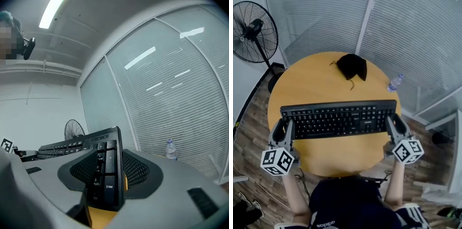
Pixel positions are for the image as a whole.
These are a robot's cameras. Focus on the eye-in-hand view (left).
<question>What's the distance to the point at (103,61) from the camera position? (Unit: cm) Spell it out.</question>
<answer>One hundred eleven centimetres</answer>
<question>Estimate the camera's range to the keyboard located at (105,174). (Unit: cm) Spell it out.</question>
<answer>Nine centimetres</answer>
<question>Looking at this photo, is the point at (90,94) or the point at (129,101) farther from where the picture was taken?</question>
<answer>The point at (90,94)</answer>
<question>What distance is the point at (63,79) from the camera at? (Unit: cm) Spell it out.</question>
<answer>One hundred sixty-two centimetres</answer>
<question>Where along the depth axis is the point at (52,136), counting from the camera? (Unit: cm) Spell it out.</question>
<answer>One hundred six centimetres</answer>
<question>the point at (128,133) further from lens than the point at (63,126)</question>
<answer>No</answer>
